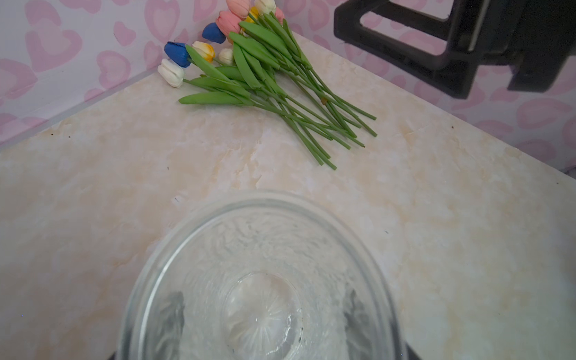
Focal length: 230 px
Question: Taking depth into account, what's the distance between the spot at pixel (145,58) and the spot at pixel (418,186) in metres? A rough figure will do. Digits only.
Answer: 0.51

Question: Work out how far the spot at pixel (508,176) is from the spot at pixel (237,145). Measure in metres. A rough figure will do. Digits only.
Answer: 0.45

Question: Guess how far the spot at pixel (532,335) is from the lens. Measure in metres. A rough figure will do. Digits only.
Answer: 0.29

